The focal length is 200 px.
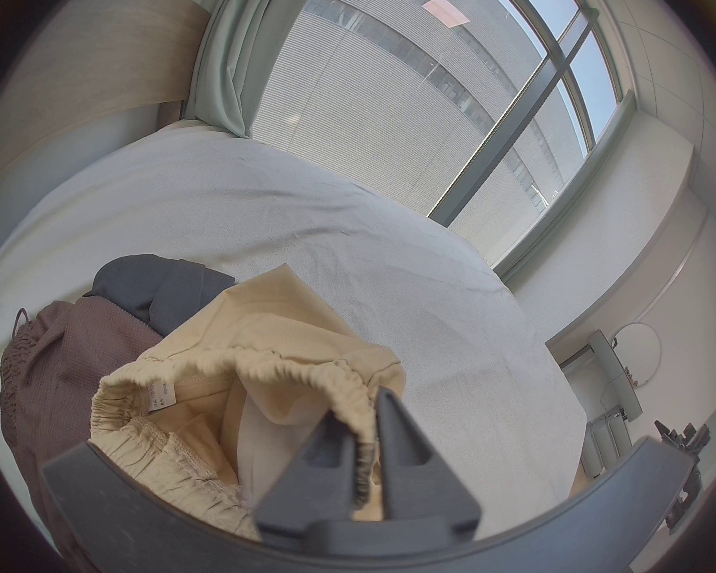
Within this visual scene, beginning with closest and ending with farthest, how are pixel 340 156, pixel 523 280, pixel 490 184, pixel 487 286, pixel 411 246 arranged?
pixel 411 246
pixel 487 286
pixel 340 156
pixel 490 184
pixel 523 280

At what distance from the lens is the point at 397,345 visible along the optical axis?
0.319m

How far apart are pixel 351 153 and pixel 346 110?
0.232 m

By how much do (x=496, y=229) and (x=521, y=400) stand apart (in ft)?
5.232

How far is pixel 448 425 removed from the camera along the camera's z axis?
25.4 centimetres

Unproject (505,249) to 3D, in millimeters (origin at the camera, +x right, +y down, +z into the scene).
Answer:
(1469, -368, 1719)

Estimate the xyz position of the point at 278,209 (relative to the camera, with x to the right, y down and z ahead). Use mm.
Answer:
(-173, -168, 410)

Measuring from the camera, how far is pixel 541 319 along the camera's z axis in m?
1.473

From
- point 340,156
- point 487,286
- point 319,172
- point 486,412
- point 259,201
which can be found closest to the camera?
point 486,412

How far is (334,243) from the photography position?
0.431 metres

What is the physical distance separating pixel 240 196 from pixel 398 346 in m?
0.429

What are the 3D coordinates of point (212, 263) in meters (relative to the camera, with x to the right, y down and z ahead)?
(-0.195, -0.031, 0.236)

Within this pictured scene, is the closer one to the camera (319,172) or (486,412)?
(486,412)

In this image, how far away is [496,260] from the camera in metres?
1.809

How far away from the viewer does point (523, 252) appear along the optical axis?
1549 mm

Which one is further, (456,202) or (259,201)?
(456,202)

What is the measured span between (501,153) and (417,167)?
22.49 inches

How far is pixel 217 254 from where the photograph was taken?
24.9cm

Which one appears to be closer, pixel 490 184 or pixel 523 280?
pixel 490 184

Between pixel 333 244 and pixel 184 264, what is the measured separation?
0.289m

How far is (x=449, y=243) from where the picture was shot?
1.043 m

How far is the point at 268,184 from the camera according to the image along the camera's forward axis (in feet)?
1.541

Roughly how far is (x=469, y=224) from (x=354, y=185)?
1.033m
